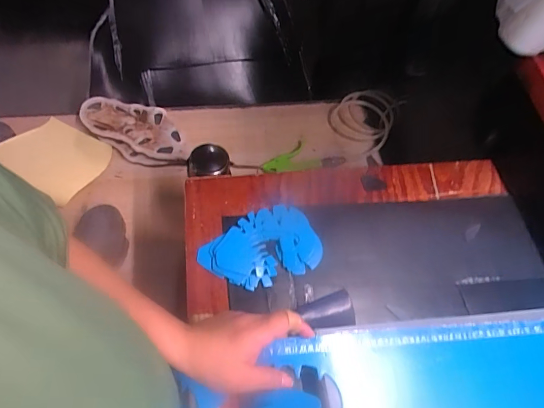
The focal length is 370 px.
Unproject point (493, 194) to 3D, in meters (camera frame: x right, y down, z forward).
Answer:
(0.310, -0.012, 0.576)

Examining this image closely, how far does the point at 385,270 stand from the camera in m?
0.488

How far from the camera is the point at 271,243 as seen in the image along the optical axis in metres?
0.479

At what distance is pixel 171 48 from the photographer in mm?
1212

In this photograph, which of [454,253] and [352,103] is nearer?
[454,253]

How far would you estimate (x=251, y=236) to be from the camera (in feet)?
1.580

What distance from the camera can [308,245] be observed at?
481 millimetres

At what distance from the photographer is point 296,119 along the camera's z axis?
95.2cm

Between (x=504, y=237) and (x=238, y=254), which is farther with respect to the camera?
(x=504, y=237)

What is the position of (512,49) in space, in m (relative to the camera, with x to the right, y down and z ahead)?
(0.215, -0.139, 0.377)

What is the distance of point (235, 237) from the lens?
47.9cm

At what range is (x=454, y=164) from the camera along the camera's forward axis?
59.2 cm

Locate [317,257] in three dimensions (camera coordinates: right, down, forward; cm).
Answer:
(5.5, 6.9, 48.0)

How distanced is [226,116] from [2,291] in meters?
0.787

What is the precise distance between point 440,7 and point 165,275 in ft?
3.383

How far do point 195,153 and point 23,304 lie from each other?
43.1cm

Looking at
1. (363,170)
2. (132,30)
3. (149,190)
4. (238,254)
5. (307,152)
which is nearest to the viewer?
(238,254)

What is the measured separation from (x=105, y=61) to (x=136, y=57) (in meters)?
0.172

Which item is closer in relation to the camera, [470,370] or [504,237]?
[470,370]

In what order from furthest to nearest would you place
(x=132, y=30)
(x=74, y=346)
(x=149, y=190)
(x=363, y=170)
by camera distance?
(x=132, y=30) → (x=149, y=190) → (x=363, y=170) → (x=74, y=346)

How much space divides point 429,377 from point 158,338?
27.8 cm

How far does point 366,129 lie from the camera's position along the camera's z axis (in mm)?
959

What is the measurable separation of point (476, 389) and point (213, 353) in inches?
10.79
